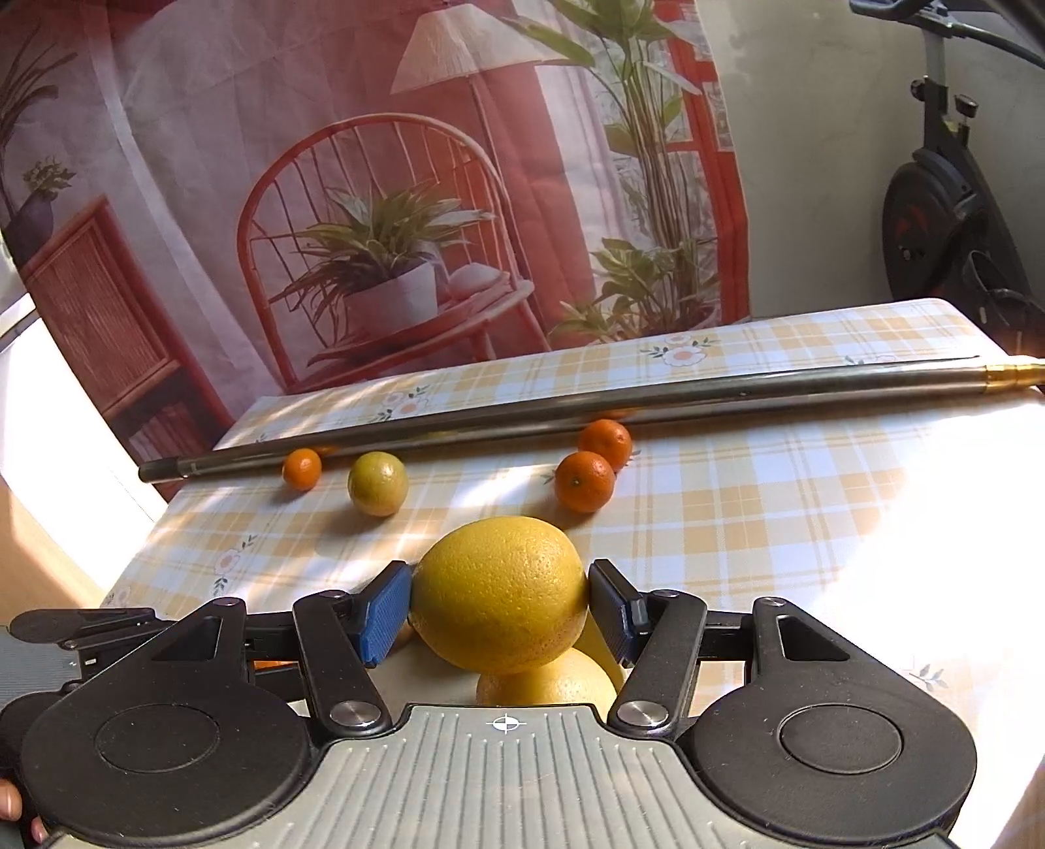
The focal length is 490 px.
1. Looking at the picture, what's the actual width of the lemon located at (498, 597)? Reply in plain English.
From the image, the width of the lemon located at (498, 597) is estimated at 0.048 metres.
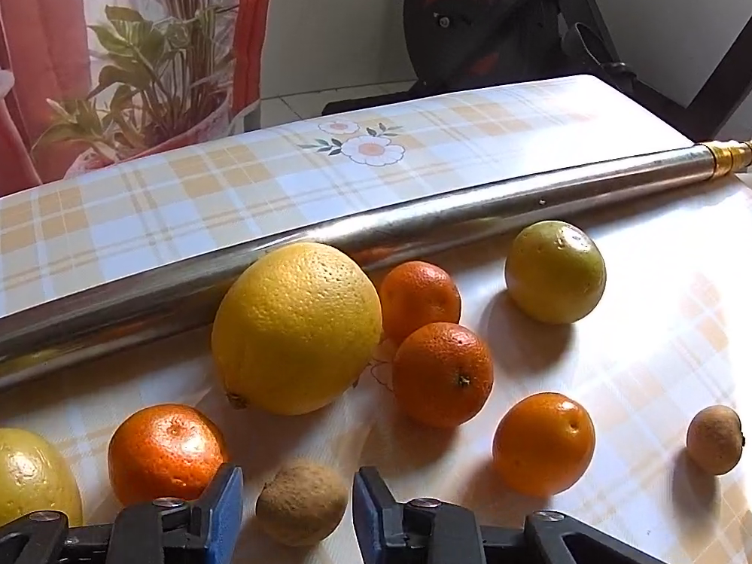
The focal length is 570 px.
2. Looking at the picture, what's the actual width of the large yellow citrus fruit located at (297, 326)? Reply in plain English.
From the image, the width of the large yellow citrus fruit located at (297, 326) is estimated at 0.062 metres.
